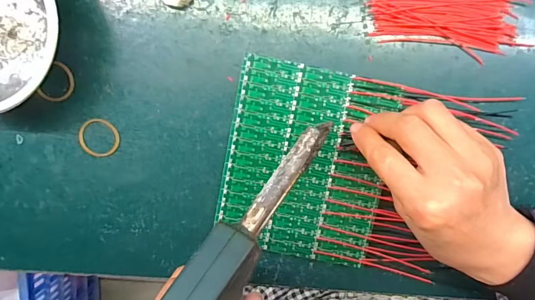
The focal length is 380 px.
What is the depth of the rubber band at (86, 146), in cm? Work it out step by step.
Endpoints: (77, 138), (120, 138)
Actual size ≈ 3.5 cm
Size in pixels = 120 − 77 = 43 px
Distance = focal length × actual size ÷ size in pixels = 380 × 3.5 ÷ 43 = 30.9 cm
